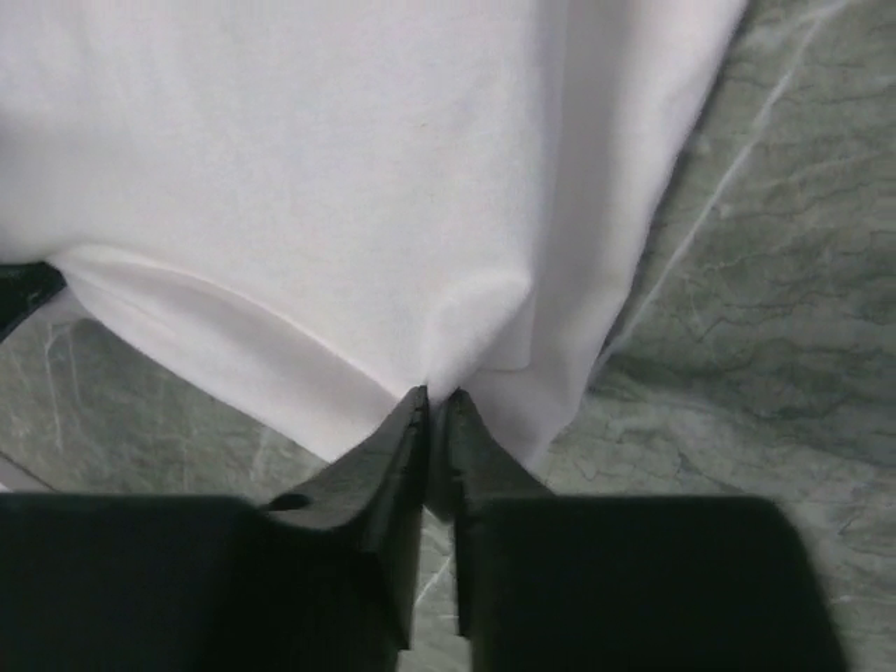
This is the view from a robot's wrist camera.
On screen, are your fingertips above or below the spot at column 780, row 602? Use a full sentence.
In the picture, the fingertips are above the spot at column 780, row 602.
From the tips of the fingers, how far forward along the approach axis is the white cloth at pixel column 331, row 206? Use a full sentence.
The forward distance from the fingertips along the gripper's pointing direction to the white cloth is 62 millimetres.
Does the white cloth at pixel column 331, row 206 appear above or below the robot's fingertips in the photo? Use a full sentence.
In the photo, the white cloth at pixel column 331, row 206 is above the robot's fingertips.
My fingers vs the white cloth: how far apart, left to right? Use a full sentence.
The TCP must translate sideways to align with the white cloth, by 36 millimetres to the left.
